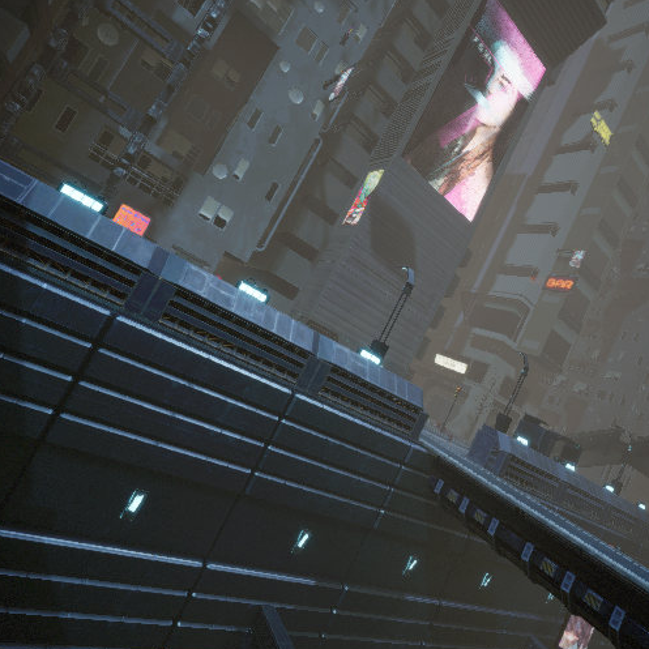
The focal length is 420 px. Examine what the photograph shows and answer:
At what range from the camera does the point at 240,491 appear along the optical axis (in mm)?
13839

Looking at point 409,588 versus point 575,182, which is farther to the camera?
point 575,182

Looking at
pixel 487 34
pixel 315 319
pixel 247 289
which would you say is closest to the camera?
pixel 247 289

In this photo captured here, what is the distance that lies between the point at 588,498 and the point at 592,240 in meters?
34.9

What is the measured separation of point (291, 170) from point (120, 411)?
61.3 ft

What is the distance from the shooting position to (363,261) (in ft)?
90.2

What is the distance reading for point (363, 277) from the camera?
27.7 m

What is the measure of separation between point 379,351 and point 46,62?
19313mm

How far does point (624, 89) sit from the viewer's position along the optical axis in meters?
51.0

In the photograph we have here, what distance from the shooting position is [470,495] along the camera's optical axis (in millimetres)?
16189

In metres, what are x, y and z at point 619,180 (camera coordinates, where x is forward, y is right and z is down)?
(49.11, 35.66, -17.43)

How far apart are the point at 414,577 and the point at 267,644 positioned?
300 inches

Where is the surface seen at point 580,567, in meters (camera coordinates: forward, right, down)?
(12.46, 7.42, 6.99)

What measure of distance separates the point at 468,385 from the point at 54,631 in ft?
147

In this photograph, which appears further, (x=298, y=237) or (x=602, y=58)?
(x=602, y=58)

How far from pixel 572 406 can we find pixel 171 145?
6270 cm

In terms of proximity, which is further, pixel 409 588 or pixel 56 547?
pixel 409 588

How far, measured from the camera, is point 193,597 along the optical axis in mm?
13767

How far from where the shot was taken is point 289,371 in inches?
574

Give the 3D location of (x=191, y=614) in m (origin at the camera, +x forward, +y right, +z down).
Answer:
(13.82, -4.20, 9.11)

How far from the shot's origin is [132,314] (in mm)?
11634

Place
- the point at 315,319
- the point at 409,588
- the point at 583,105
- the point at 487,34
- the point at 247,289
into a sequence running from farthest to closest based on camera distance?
the point at 583,105 → the point at 487,34 → the point at 315,319 → the point at 409,588 → the point at 247,289

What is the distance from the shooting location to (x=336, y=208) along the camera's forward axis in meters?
29.1
